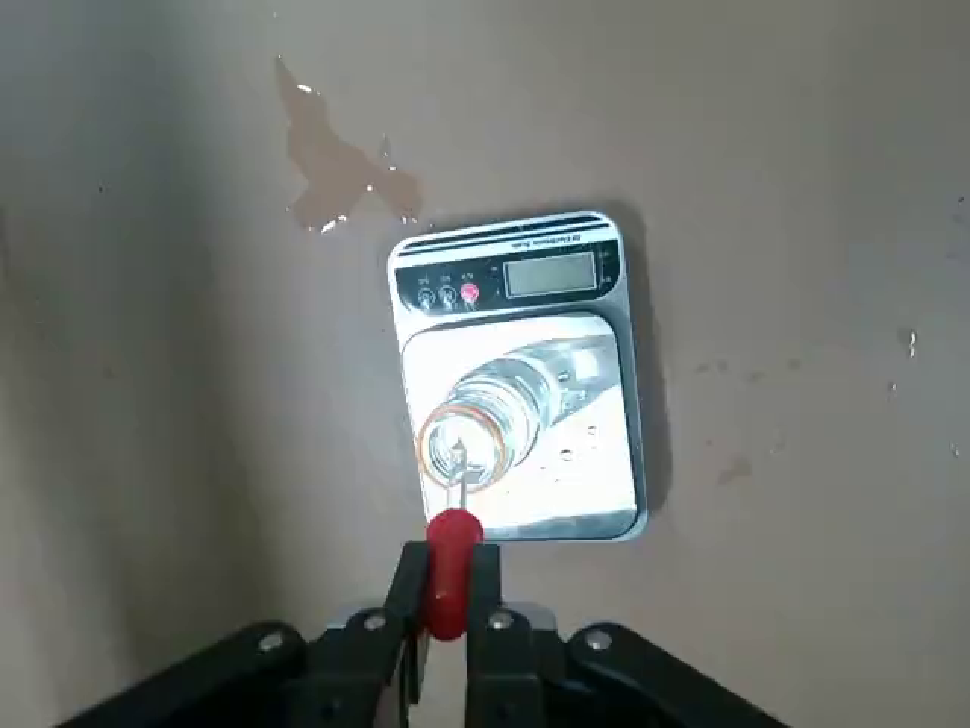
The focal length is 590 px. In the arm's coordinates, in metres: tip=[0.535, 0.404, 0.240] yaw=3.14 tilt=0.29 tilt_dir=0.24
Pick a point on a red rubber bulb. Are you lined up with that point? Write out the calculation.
Red rubber bulb: at (456, 530)
Spot straight below the gripper: (568, 398)
Gap right in the image: about 0.000 m
Gap up in the image: about 0.012 m, ignoring height (the point only appears below the landing spot because of the viewpoint)
Image right, in the arm's axes = (cos(yaw), sin(yaw)) = (cos(3.14), sin(3.14)) = (-1.000, 0.002)
Image up, in the arm's axes = (-sin(yaw), cos(yaw)) = (-0.002, -1.000)
Move = gap right * image right + gap up * image up = 0.000 * (-1.000, 0.002) + 0.012 * (-0.002, -1.000) = (0.000, -0.012) m
Goal = tip + move = (0.535, 0.404) + (0.000, -0.012) = (0.535, 0.392) m
Distance to move = sqrt(0.000^2 + (-0.012)^2) = 0.012 m
Lined up (within 0.02 m)? 0.012 < 0.02, so yes
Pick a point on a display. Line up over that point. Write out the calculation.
Display: at (561, 273)
Spot straight below the gripper: (568, 398)
Gap right in the image: about -0.007 m
Gap up in the image: about 0.073 m
Image right, in the arm's axes = (cos(yaw), sin(yaw)) = (cos(3.14), sin(3.14)) = (-1.000, 0.002)
Image up, in the arm's axes = (-sin(yaw), cos(yaw)) = (-0.002, -1.000)
Move = gap right * image right + gap up * image up = -0.007 * (-1.000, 0.002) + 0.073 * (-0.002, -1.000) = (0.007, -0.073) m
Goal = tip + move = (0.535, 0.404) + (0.007, -0.073) = (0.542, 0.331) m
Distance to move = sqrt(0.007^2 + (-0.073)^2) = 0.073 m
Lined up before moving (within 0.02 m)? 0.073 >= 0.02, so no
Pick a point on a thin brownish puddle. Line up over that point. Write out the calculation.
Thin brownish puddle: at (338, 170)
Spot straight below the gripper: (568, 398)
Gap right in the image: about -0.161 m
Gap up in the image: about 0.142 m
Image right, in the arm's axes = (cos(yaw), sin(yaw)) = (cos(3.14), sin(3.14)) = (-1.000, 0.002)
Image up, in the arm's axes = (-sin(yaw), cos(yaw)) = (-0.002, -1.000)
Move = gap right * image right + gap up * image up = -0.161 * (-1.000, 0.002) + 0.142 * (-0.002, -1.000) = (0.161, -0.142) m
Goal = tip + move = (0.535, 0.404) + (0.161, -0.142) = (0.696, 0.262) m
Distance to move = sqrt(0.161^2 + (-0.142)^2) = 0.215 m
Lined up before moving (within 0.02 m)? 0.215 >= 0.02, so no
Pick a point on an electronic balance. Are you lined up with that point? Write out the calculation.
Electronic balance: at (513, 326)
Spot straight below the gripper: (568, 398)
Gap right in the image: about -0.035 m
Gap up in the image: about 0.042 m
Image right, in the arm's axes = (cos(yaw), sin(yaw)) = (cos(3.14), sin(3.14)) = (-1.000, 0.002)
Image up, in the arm's axes = (-sin(yaw), cos(yaw)) = (-0.002, -1.000)
Move = gap right * image right + gap up * image up = -0.035 * (-1.000, 0.002) + 0.042 * (-0.002, -1.000) = (0.035, -0.042) m
Goal = tip + move = (0.535, 0.404) + (0.035, -0.042) = (0.570, 0.362) m
Distance to move = sqrt(0.035^2 + (-0.042)^2) = 0.055 m
Lined up (within 0.02 m)? 0.055 >= 0.02, so no
